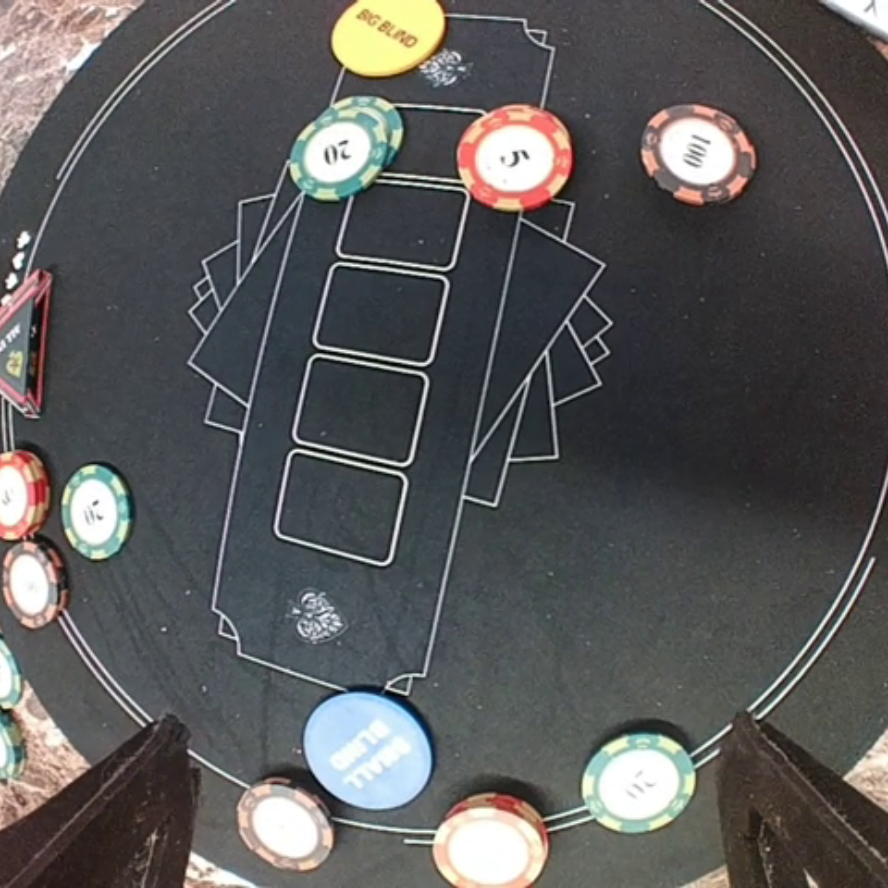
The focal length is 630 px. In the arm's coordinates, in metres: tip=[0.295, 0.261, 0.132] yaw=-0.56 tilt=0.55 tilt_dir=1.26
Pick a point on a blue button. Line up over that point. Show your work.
Blue button: pixel (367, 744)
Where the gripper would land: (510, 625)
Error right in the image ≈ -0.051 m
Error up in the image ≈ -0.046 m
Image right, in the arm's axes = (cos(yaw), sin(yaw)) = (cos(-0.56), sin(-0.56)) = (0.847, -0.531)
Image up, in the arm's axes = (-sin(yaw), cos(yaw)) = (0.531, 0.847)
Move = error right × image right + error up × image up = -0.051 × (0.847, -0.531) + (-0.046) × (0.531, 0.847) = (-0.068, -0.012) m
New position = tip + move = (0.295, 0.261) + (-0.068, -0.012) = (0.227, 0.249) m
Length of the move = √((-0.068)² + (-0.012)²) = 0.069 m
Lined up to begin with (within 0.02 m)? 0.069 ≥ 0.02, so no
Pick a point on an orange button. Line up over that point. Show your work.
Orange button: pixel (387, 32)
Where the gripper would land: (510, 625)
Error right in the image ≈ -0.044 m
Error up in the image ≈ 0.237 m
Image right, in the arm's axes = (cos(yaw), sin(yaw)) = (cos(-0.56), sin(-0.56)) = (0.847, -0.531)
Image up, in the arm's axes = (-sin(yaw), cos(yaw)) = (0.531, 0.847)
Move = error right × image right + error up × image up = -0.044 × (0.847, -0.531) + 0.237 × (0.531, 0.847) = (0.089, 0.224) m
New position = tip + move = (0.295, 0.261) + (0.089, 0.224) = (0.384, 0.485) m
Length of the move = √(0.089² + 0.224²) = 0.241 m
Lined up to begin with (within 0.02 m)? 0.241 ≥ 0.02, so no
